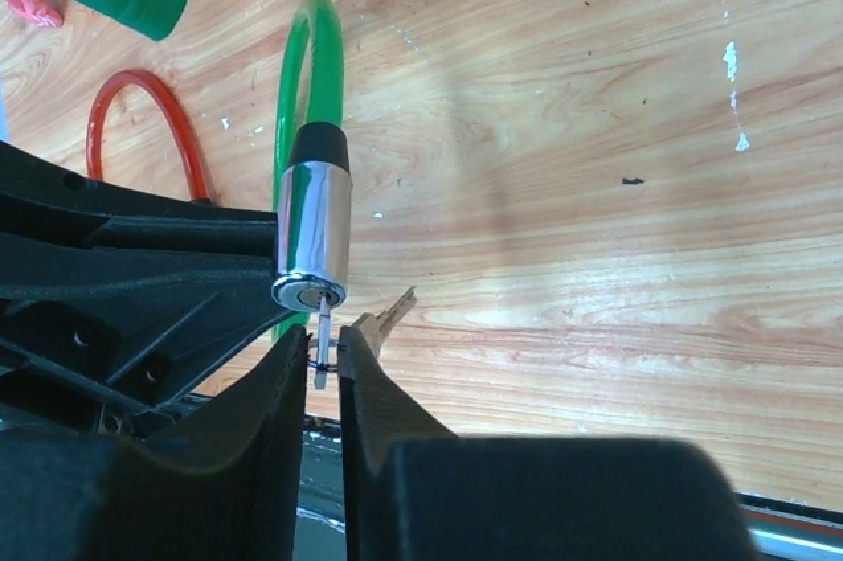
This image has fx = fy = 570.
Hey, is the lock barrel near (311,236) within 0.05m of your fingertips right now? Yes or no? -> yes
How far does the key near (323,319) sit from the gripper fingertips? A rough figure will do. -> My estimate: 0.01m.
